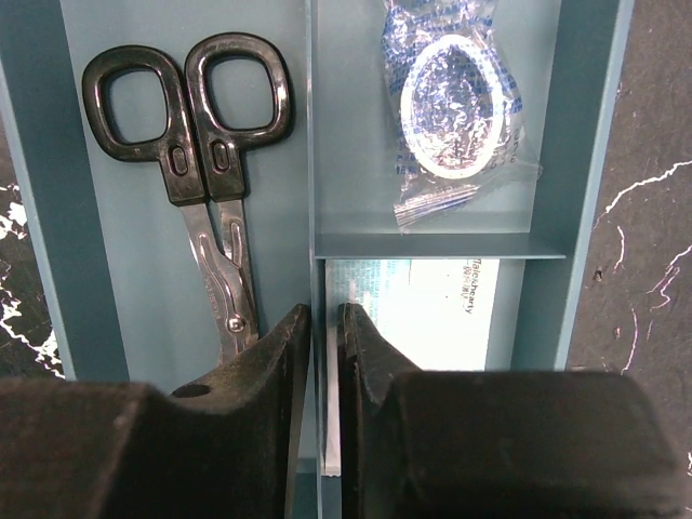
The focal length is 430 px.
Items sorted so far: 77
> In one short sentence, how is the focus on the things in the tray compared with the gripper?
The things in the tray look fairly sharp, while the nearby gripper is dark and softer.
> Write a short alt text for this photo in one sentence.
A gripper reaches over a divided blue-gray tray holding scissors, a clear wrapped packet and a white packet with printing.
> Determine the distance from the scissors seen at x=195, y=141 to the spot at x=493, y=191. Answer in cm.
9.6 cm
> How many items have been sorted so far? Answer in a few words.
77 items
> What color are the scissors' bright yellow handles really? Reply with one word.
Black
